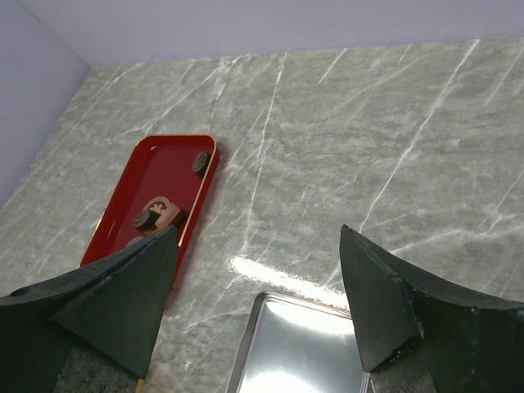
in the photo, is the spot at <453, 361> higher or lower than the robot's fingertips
Lower

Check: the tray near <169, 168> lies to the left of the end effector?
Yes

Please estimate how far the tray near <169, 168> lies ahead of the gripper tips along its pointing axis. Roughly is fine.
0.26 m

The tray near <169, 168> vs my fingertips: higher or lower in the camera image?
Higher

